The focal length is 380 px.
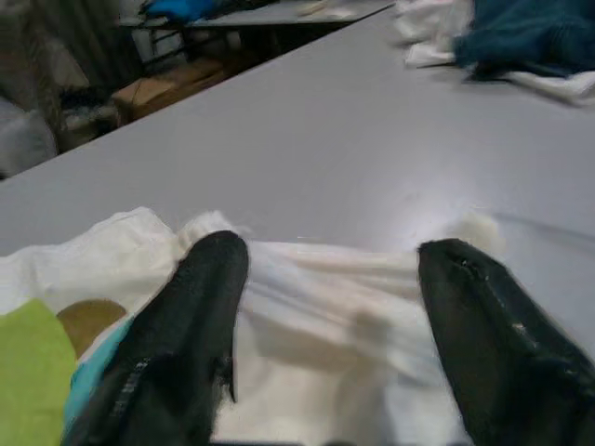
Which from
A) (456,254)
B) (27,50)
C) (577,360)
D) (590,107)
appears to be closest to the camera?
(577,360)

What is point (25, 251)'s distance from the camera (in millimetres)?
325

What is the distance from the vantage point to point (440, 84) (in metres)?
0.461

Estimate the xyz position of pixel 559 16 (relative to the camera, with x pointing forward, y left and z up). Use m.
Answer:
(0.402, -0.284, 0.230)

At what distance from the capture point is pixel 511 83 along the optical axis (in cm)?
43.2

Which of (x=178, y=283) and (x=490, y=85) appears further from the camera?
(x=490, y=85)

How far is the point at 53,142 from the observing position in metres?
0.974

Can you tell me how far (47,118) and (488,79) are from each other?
1084 millimetres

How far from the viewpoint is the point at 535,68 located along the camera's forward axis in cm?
42.8

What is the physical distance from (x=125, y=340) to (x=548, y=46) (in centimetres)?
52.0

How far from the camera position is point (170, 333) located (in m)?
0.061

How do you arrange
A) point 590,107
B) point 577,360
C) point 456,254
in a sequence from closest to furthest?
1. point 577,360
2. point 456,254
3. point 590,107

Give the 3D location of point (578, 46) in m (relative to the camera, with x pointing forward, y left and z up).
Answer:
(0.400, -0.303, 0.196)

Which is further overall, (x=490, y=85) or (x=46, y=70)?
(x=46, y=70)

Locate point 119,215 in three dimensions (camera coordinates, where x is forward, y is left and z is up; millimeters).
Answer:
(375, 180, 12)

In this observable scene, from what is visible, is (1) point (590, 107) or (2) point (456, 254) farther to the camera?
(1) point (590, 107)

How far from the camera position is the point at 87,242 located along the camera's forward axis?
13.12 inches

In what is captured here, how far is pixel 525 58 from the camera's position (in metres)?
0.434

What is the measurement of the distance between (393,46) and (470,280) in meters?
0.608

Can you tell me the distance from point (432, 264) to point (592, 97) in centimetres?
40.7

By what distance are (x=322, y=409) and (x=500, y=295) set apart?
5.37 inches

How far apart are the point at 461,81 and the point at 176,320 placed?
49.2 cm

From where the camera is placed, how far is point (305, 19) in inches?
39.09
